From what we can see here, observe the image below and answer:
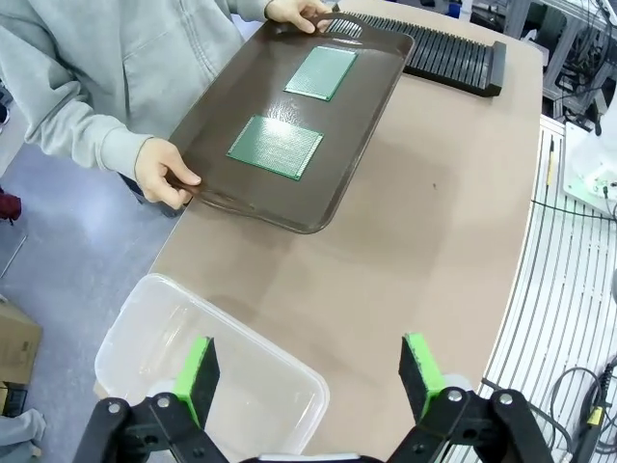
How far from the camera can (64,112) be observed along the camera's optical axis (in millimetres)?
425

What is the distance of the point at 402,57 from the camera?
492 mm

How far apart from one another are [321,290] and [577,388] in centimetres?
59.3

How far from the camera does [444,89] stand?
66.9cm

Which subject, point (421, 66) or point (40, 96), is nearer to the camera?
point (40, 96)

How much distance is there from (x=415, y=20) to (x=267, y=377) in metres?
0.891

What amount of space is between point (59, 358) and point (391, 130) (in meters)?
1.916

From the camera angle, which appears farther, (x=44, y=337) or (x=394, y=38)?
(x=44, y=337)

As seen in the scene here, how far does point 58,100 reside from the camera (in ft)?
1.344

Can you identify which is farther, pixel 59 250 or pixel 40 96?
pixel 59 250

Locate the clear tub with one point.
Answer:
(253, 386)

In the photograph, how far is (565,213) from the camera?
66.4 cm

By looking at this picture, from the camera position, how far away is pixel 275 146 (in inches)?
18.73

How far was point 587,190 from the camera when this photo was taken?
0.662m

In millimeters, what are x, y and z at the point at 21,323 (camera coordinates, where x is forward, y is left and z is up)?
(1366, 1541, -470)

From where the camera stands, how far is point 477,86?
638 millimetres

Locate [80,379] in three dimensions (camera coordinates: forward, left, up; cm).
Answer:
(139.6, 116.3, -73.1)

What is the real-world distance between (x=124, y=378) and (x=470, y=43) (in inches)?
39.72
